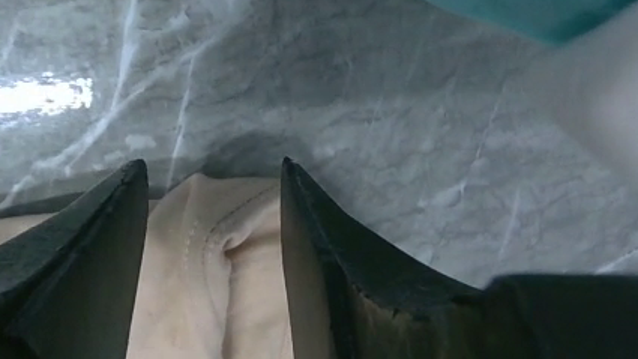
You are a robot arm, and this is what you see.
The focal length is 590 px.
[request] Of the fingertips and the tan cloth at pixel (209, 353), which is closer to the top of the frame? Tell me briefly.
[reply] The fingertips are closer to the top edge than the tan cloth at pixel (209, 353).
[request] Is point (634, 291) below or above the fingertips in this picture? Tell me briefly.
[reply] Point (634, 291) appears below the fingertips in the picture.
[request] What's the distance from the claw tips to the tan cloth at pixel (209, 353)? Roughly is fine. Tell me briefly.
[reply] Straight-line range from the fingertips to the tan cloth at pixel (209, 353): 9 cm.
